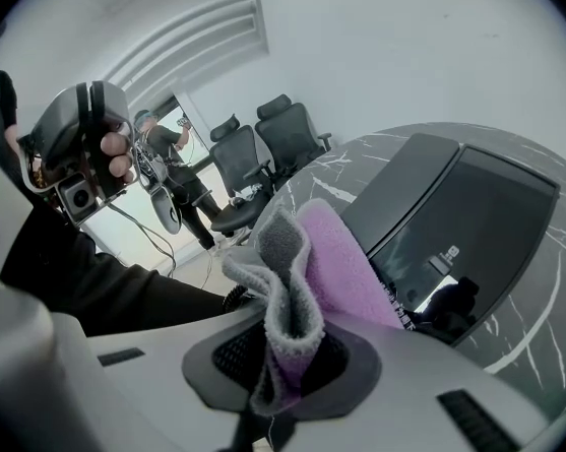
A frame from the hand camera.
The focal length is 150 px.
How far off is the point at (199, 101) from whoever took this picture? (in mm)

1173 mm from the camera.

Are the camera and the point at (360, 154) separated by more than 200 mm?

yes

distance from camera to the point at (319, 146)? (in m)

Roughly 1.324 m from the viewpoint.

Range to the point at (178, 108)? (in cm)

I'd say 128.8 cm.

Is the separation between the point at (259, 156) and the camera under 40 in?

no

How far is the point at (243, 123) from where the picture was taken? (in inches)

The camera is 53.8 in from the point at (243, 123).

